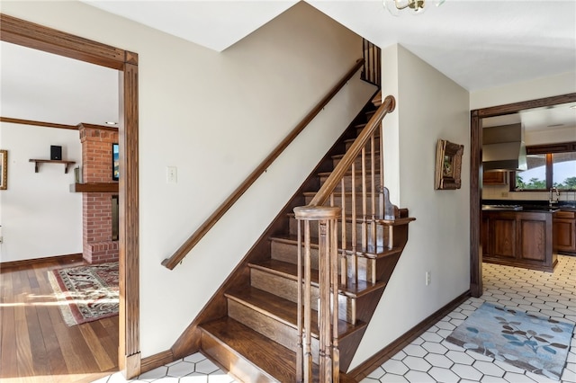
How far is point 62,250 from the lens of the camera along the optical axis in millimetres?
5168

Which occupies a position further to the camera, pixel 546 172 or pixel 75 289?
pixel 546 172

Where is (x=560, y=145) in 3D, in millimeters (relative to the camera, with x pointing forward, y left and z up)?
(5840, -5157, 878)

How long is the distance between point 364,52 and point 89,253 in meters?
5.06

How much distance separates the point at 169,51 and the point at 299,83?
1.26m

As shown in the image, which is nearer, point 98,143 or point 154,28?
point 154,28

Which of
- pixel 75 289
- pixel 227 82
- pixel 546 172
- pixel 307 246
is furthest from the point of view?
pixel 546 172

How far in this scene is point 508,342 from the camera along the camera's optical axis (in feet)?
7.54

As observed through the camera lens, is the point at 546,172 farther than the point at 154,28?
Yes

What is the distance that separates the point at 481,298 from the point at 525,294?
1.87 feet

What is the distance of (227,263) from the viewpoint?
234 centimetres

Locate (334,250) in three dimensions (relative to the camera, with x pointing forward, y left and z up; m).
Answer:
(1.44, -0.22, -0.28)

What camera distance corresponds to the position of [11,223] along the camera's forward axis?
4680mm

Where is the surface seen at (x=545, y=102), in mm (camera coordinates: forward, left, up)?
(2932, -2452, 851)

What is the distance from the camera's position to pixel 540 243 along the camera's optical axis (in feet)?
14.4

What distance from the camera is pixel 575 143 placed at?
571cm

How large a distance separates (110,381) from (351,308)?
1467 mm

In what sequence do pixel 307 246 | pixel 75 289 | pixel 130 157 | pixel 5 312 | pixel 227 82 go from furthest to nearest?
pixel 75 289, pixel 5 312, pixel 227 82, pixel 130 157, pixel 307 246

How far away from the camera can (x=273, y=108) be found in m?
2.65

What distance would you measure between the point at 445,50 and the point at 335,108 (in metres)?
1.16

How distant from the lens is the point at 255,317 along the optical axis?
2.08 metres

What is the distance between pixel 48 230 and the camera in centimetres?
500

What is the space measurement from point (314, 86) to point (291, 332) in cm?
226
